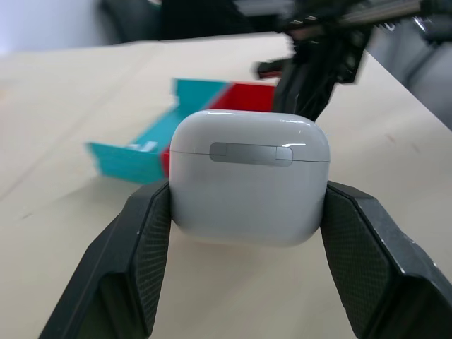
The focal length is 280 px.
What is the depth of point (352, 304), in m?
0.071
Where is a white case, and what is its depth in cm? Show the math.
Location: (248, 171)
Opposite edges: (170, 173), (326, 182)
Size in the image = √((326 − 170)² + (182 − 173)²) = 156 px
Actual size ≈ 5.1 cm
Distance from the camera = focal length × actual size ÷ size in the image = 280 × 5.1 ÷ 156 = 9.2 cm
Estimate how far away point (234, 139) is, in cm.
8.6
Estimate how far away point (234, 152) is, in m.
0.086
